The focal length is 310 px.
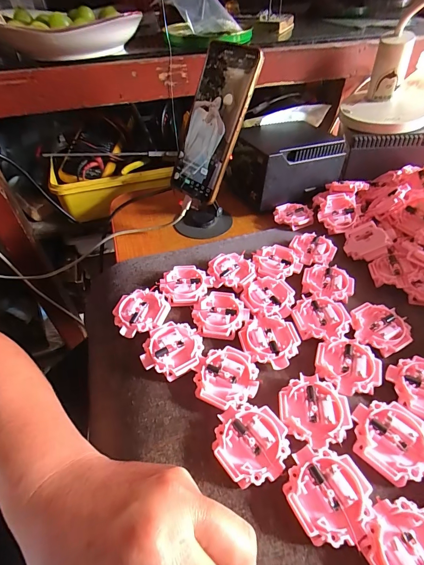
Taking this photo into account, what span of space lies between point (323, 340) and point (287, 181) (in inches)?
9.57

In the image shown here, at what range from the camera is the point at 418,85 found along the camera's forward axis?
1.697ft

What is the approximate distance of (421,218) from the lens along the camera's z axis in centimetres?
37.9

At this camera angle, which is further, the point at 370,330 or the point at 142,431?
the point at 370,330

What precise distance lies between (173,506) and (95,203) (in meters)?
0.495

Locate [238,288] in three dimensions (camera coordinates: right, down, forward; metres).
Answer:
(0.029, 0.006, 0.342)

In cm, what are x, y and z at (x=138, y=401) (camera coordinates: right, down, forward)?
(-6.2, 9.9, 26.3)

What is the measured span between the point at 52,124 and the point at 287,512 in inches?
29.85

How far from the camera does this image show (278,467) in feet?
0.716

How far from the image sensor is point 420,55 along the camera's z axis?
498 mm

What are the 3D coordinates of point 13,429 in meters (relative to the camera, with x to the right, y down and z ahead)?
(-0.135, 0.100, 0.213)

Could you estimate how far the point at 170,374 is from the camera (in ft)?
0.885

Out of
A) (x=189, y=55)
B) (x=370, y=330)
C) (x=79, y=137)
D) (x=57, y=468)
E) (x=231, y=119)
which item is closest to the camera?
(x=57, y=468)

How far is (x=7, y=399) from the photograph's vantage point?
0.772 feet

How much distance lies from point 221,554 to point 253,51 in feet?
1.351

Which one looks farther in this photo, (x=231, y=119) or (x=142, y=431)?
(x=231, y=119)

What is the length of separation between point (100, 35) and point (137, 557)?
1.547 ft

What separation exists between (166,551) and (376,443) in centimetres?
16.6

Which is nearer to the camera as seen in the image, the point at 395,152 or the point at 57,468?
the point at 57,468

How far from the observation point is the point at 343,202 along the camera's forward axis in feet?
1.358

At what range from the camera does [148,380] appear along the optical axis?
27.4cm

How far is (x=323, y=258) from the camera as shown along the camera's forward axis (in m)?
0.367

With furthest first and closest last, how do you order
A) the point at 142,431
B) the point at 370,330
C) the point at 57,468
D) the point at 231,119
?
the point at 231,119 → the point at 370,330 → the point at 142,431 → the point at 57,468
